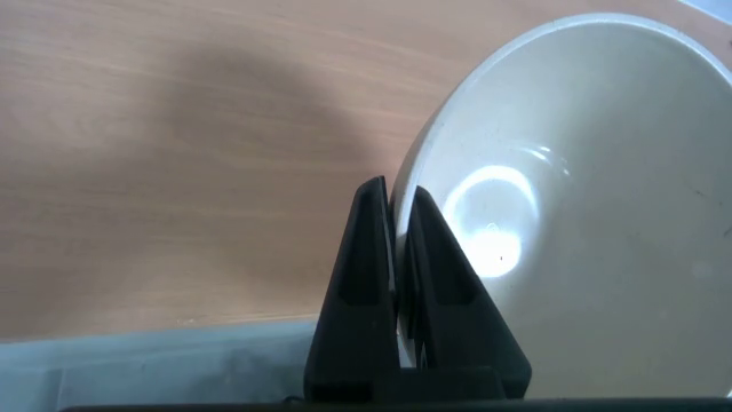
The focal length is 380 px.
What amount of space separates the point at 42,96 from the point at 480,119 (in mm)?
199

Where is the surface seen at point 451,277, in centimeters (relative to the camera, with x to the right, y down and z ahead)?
(1.9, 1.5, 8.1)

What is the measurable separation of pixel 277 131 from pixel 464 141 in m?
0.122

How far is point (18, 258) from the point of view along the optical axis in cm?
14.4

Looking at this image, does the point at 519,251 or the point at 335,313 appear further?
the point at 519,251

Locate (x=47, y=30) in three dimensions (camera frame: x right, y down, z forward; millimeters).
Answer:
(-161, -91, 186)

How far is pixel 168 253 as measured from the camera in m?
0.168

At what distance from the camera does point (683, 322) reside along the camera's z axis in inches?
5.51

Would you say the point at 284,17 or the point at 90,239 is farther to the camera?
the point at 284,17

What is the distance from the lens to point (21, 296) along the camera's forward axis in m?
0.139

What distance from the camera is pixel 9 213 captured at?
0.148m

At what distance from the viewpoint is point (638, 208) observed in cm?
15.5

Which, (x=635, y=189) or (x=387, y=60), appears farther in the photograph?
(x=387, y=60)

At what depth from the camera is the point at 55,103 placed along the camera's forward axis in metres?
0.173

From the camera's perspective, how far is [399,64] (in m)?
0.302

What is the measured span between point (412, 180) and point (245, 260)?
0.382 ft

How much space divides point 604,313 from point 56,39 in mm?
290

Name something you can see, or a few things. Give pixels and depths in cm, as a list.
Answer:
- bowl [572, 172]: 16.2 cm
- counter [172, 136]: 19.2 cm
